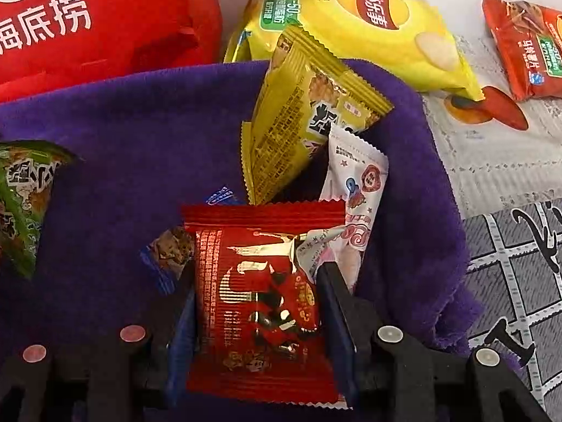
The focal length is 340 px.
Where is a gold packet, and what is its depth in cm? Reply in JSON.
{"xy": [299, 120], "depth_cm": 14.7}
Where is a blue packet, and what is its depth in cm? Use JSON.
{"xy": [168, 250], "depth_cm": 15.1}
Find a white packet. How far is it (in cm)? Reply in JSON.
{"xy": [353, 185], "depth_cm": 14.6}
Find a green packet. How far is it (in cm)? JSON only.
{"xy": [21, 196], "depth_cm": 15.0}
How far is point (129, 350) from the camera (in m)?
0.069
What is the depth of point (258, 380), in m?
0.089
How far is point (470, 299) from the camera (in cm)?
10.3
